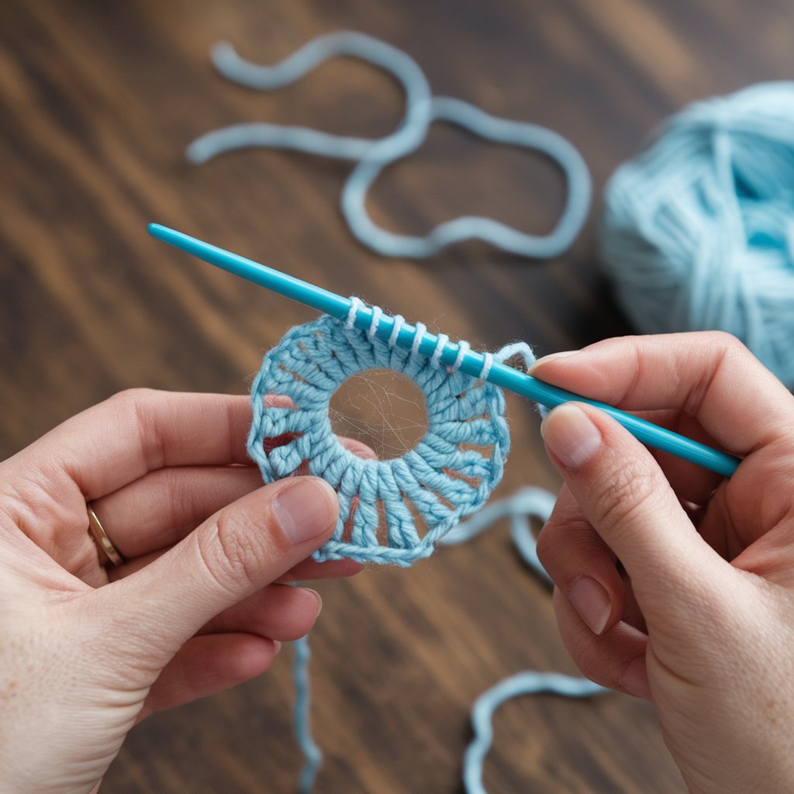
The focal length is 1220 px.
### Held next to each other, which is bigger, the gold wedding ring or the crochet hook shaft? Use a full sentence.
If the gold wedding ring and the crochet hook shaft were placed side by side, the bigger would be the crochet hook shaft.

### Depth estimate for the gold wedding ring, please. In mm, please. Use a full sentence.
Relative to the camera, the gold wedding ring sits at a depth of 317 mm.

